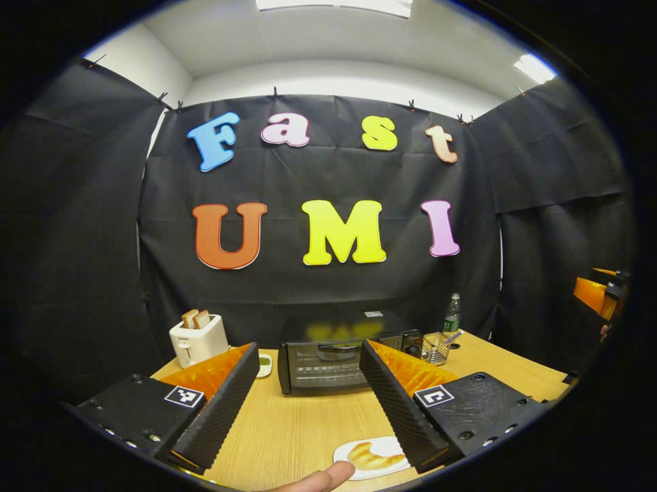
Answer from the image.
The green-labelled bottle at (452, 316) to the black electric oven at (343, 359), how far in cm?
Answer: 43.9
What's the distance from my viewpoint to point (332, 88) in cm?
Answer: 94.5
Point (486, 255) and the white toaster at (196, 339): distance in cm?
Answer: 120.4
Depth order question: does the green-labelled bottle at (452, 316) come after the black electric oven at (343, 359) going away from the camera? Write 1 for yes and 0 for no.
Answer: 1
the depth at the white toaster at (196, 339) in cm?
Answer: 43.4
